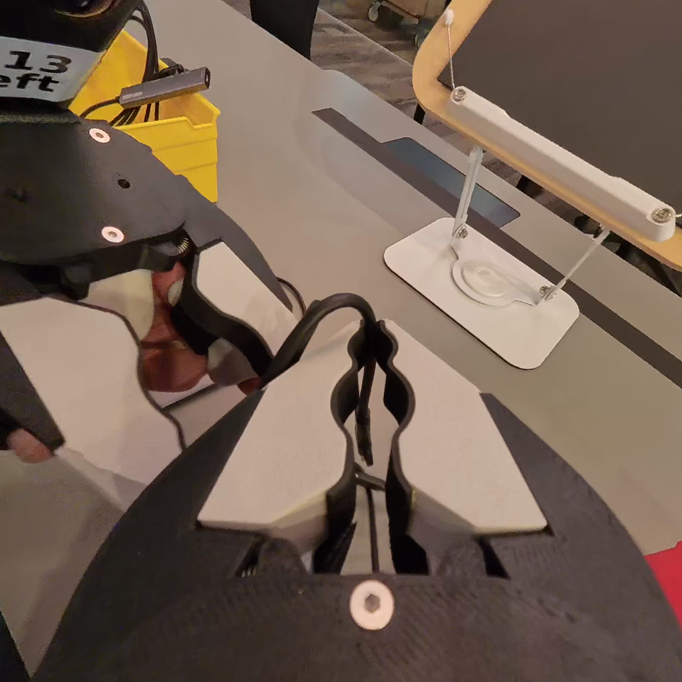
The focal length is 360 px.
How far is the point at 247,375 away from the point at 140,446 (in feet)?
0.208

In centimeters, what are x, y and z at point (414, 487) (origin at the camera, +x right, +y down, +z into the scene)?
(1.5, 2.9, 6.8)

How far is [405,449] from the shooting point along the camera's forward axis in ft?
0.250

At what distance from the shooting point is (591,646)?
1.63 inches

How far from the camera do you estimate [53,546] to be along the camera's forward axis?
9.15 inches

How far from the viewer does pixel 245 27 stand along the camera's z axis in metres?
0.860

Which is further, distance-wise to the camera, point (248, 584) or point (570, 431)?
point (570, 431)

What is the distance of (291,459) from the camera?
0.249 ft

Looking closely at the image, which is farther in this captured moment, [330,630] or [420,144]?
[420,144]

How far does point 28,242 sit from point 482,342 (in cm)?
37.1

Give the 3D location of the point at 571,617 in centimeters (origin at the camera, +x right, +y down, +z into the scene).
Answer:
(3.1, 3.8, 4.4)

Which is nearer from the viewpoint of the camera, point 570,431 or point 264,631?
point 264,631

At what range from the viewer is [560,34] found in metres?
0.295

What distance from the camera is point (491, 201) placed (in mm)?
572

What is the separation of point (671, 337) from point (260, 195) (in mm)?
568

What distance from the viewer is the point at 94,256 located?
12.3cm

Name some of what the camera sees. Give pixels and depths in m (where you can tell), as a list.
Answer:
- grey table (312,209): 0.485 m
- black usb-c cable (366,394)

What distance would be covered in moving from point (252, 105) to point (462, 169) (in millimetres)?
366
